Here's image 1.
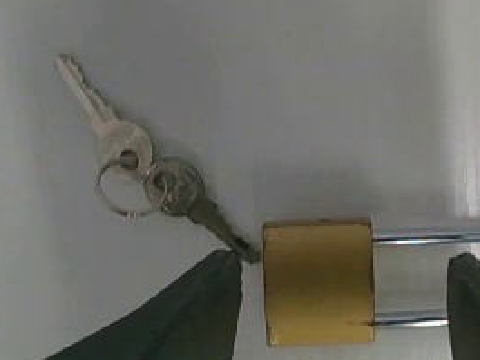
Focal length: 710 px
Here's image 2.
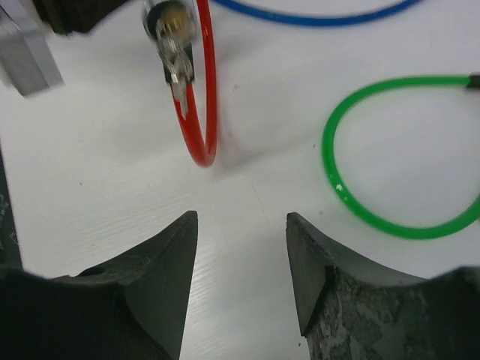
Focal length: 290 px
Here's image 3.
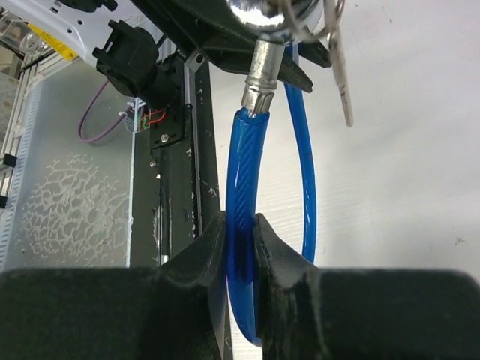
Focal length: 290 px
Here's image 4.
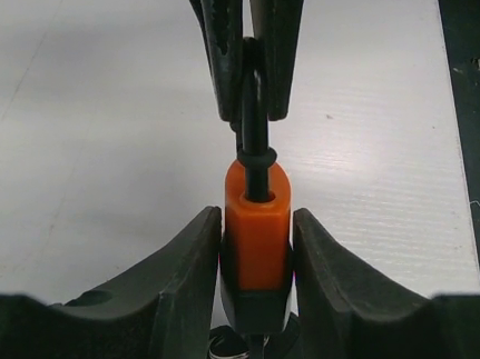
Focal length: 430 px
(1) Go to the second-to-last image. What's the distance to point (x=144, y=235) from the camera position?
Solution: 45.9 centimetres
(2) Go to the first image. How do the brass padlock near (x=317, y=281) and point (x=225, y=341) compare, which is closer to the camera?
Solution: Point (x=225, y=341)
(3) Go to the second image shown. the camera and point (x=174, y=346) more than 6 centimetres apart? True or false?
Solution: True
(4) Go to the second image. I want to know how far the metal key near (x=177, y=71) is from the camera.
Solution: 13.8 centimetres
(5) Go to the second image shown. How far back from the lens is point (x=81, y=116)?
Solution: 32.5 centimetres
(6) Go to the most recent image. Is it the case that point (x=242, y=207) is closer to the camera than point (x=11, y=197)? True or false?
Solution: True
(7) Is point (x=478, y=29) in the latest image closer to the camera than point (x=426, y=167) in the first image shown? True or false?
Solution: False
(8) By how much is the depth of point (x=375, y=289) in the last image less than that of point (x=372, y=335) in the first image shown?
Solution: 8.6 centimetres
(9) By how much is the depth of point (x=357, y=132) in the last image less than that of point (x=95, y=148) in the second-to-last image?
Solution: 36.9 centimetres
